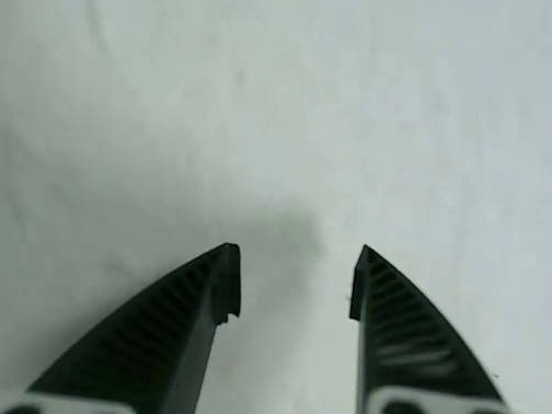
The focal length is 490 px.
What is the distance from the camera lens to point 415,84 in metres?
0.146

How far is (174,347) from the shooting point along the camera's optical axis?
9.5cm

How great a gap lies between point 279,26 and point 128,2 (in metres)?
0.042

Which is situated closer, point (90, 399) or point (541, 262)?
point (90, 399)

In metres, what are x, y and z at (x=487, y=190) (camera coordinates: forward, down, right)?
(0.150, -0.005, 0.063)

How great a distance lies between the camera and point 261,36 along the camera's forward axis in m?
0.138

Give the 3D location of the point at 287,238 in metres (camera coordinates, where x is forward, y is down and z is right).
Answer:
(0.138, 0.009, 0.003)

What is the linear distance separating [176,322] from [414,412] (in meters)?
0.049

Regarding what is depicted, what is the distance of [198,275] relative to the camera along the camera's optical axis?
11.7 centimetres

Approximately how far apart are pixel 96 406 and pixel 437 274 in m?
0.102

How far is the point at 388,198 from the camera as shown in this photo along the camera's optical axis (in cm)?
14.4

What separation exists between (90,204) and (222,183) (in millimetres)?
35

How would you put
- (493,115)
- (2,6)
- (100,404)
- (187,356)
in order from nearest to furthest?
(100,404)
(187,356)
(2,6)
(493,115)

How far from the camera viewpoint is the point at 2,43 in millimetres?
126

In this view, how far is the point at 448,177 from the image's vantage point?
0.147 meters

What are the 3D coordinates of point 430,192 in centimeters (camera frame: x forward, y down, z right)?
(14.6, -0.4, 4.6)

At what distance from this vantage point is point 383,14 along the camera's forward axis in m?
0.145

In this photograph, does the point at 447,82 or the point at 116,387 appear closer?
the point at 116,387

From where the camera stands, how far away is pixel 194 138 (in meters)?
0.134

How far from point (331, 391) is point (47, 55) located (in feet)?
0.388

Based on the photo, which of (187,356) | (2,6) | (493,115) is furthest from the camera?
(493,115)

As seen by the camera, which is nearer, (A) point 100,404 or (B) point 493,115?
(A) point 100,404
